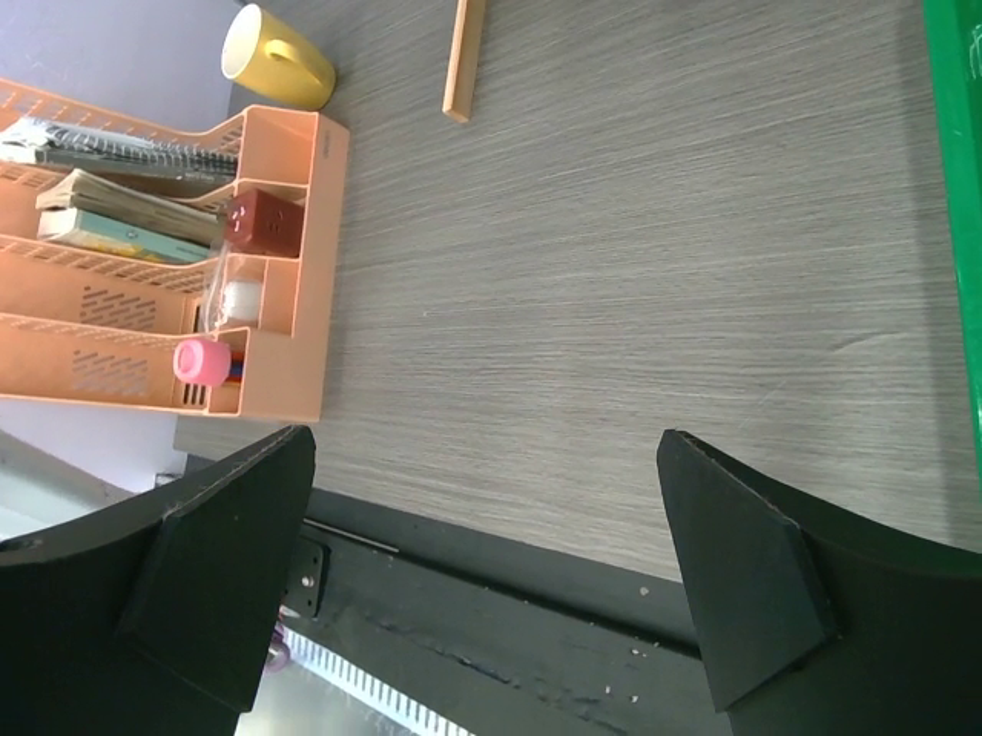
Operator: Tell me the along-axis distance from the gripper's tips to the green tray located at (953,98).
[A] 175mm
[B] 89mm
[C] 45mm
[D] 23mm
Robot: A
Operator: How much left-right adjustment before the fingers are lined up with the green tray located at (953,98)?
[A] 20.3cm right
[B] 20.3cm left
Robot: A
